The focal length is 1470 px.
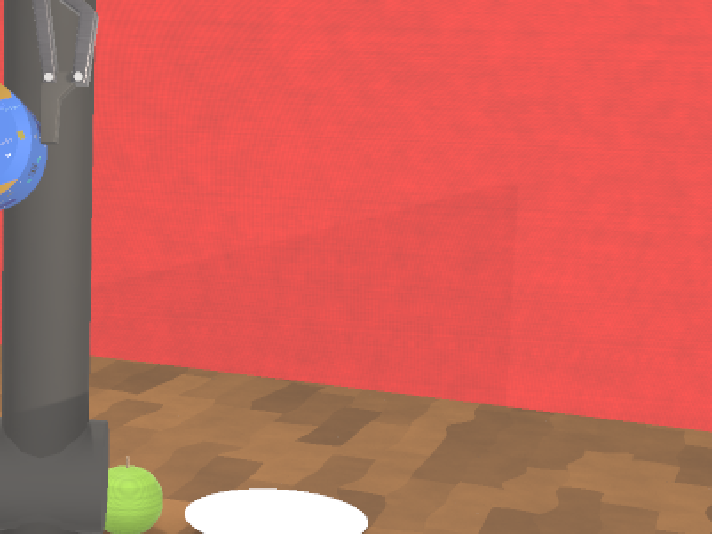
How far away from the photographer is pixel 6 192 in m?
0.70

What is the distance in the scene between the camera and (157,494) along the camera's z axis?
1273 millimetres

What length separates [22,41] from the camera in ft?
3.33

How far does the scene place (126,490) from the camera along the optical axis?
1256mm

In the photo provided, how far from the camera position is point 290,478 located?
148.5 cm

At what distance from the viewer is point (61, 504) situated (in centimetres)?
108.1

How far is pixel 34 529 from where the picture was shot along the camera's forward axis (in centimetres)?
109.1

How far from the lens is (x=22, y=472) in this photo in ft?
3.53

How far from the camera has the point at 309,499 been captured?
135.5 centimetres
